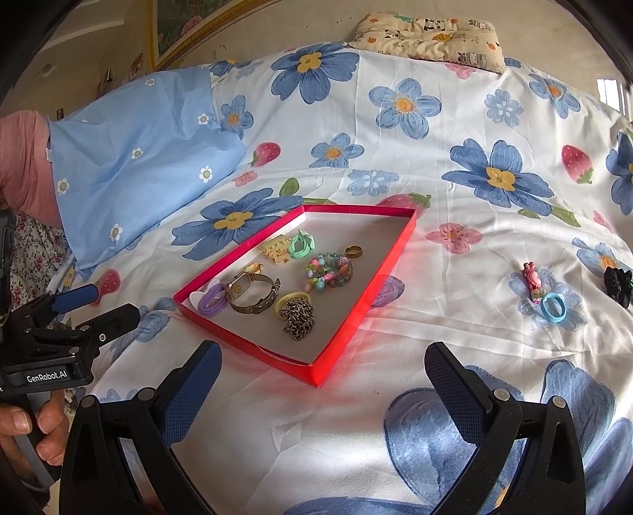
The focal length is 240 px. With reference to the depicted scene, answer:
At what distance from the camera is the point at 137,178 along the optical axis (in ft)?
1.685

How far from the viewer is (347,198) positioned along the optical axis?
494mm

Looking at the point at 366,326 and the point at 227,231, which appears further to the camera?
the point at 227,231

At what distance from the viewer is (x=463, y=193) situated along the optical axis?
1.326ft

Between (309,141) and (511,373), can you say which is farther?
(309,141)

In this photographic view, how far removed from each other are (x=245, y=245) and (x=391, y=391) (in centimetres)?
28.6

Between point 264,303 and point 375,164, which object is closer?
point 264,303

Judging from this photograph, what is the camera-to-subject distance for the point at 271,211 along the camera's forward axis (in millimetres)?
474

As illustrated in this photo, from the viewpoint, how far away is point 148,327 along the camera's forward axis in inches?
8.54

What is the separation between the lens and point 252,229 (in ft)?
1.361

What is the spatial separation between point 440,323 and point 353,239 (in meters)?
0.189

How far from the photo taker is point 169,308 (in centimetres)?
26.0

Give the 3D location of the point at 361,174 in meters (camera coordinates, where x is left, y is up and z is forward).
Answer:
(-0.090, 0.218, 0.515)

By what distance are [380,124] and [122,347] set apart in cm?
67.6

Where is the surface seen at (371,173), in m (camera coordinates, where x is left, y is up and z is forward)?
(-0.114, 0.220, 0.508)

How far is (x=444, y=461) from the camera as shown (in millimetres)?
90

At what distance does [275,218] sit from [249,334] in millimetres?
268

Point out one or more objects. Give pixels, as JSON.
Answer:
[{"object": "blue hair ring", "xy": [554, 308]}, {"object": "pink clip", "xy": [531, 279]}]
